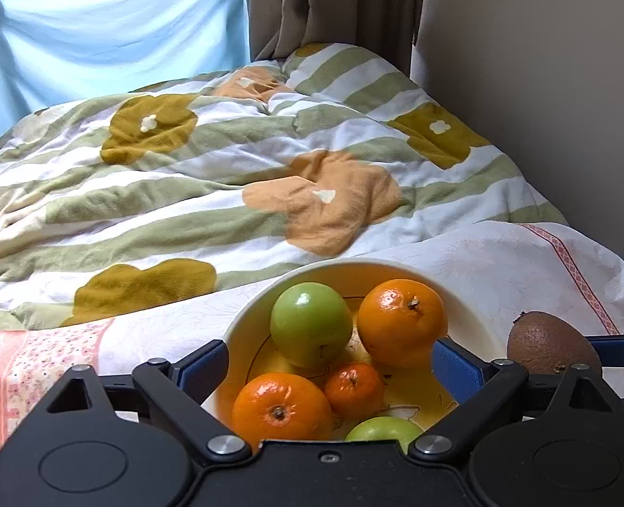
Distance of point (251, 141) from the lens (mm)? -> 679
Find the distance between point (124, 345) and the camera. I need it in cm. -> 24.8
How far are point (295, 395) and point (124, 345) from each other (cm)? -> 15.9
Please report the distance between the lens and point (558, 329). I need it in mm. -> 149
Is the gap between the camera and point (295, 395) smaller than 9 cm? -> No
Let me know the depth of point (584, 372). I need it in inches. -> 3.0
